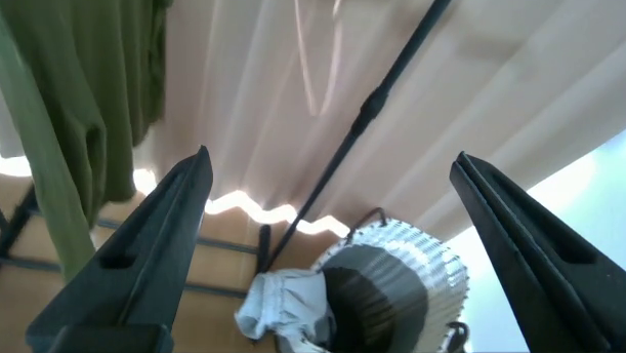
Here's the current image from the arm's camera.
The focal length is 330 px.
Q: i need the depth for the surface at x=425, y=160
Answer in m. Roughly is fine.
A: Around 1.05 m.
Q: does the camera sit more than 2 m from the surface at x=351, y=221
Reply YES or NO.
A: NO.
Q: The surface at x=526, y=204 is how far from the camera in m? Roughly is fine.
A: Around 0.13 m.
Q: Depth to the surface at x=8, y=181, please. Answer in m. Roughly is fine.
A: Around 1.01 m.
Q: Checking: how far is the surface at x=589, y=8 from my camera right now in m? Roughly is fine.
A: Around 0.68 m.
Q: Does the surface at x=237, y=83 appear closer to the camera than the surface at x=387, y=152 in this picture? Reply YES or NO.
A: YES.
